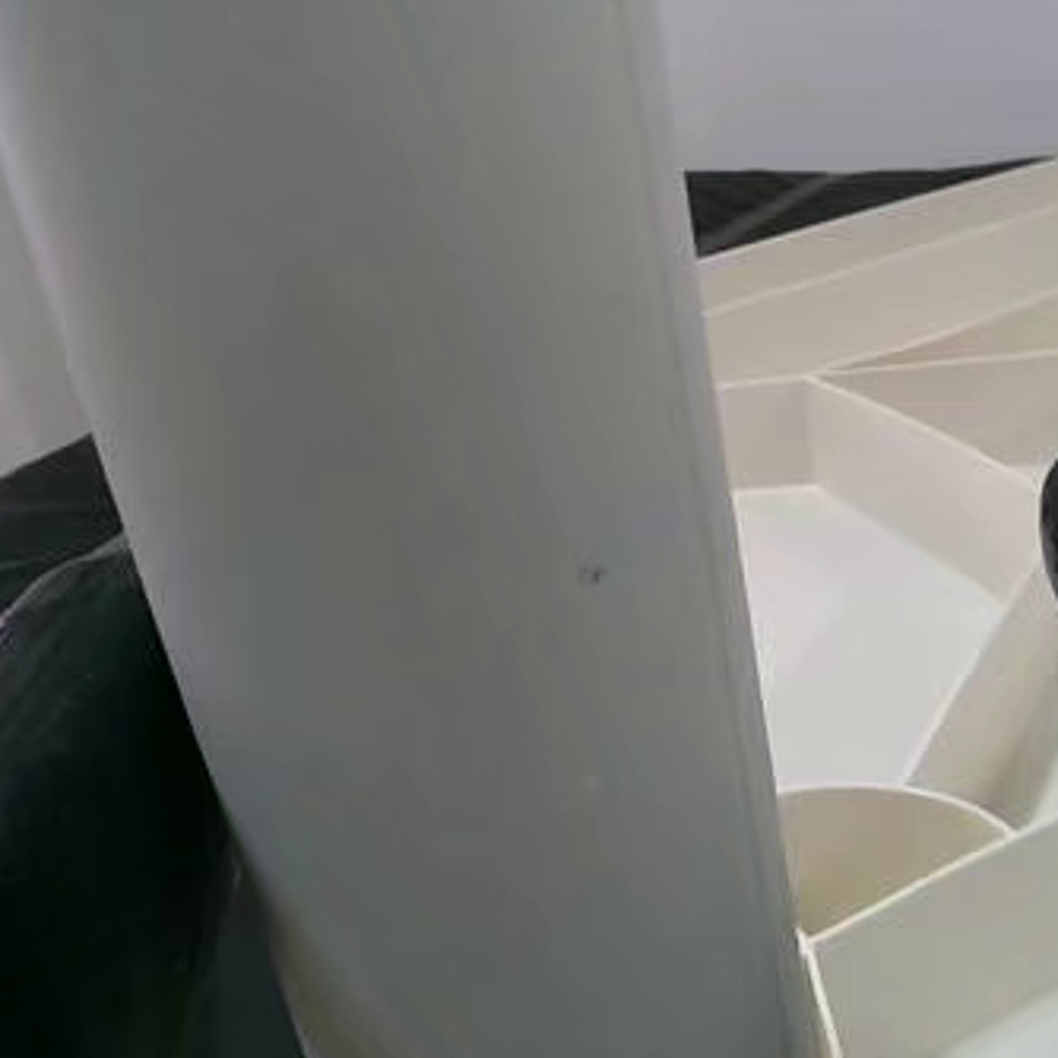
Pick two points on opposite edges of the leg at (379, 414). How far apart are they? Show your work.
True size ≈ 3.3 cm
Opposite edges: (103, 458), (707, 362)
Apparent size = √((707 − 103)² + (458 − 362)²) = 612 px
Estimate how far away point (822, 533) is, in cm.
36.7
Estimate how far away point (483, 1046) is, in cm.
7.4
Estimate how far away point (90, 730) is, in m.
0.065
